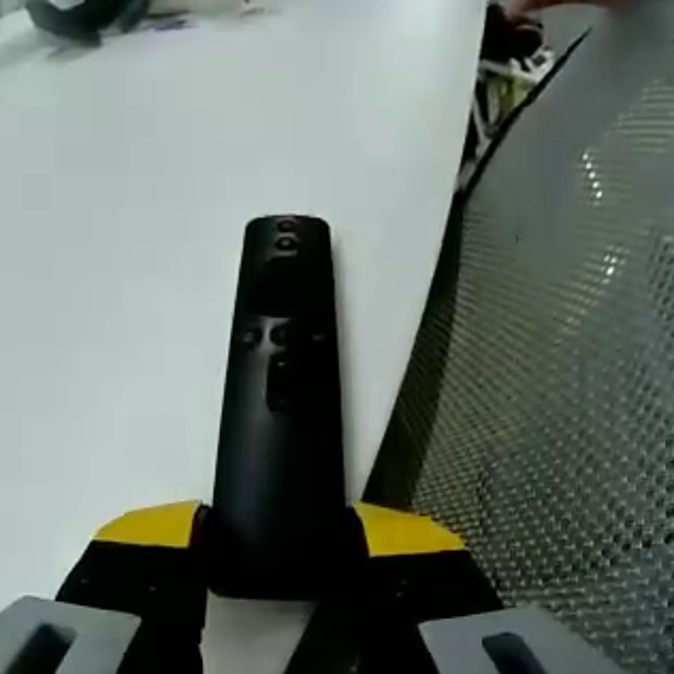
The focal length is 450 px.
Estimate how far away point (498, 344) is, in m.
0.151
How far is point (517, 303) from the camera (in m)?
0.151
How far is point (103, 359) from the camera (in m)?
0.166
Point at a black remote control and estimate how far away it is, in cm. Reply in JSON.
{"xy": [276, 525], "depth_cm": 9.9}
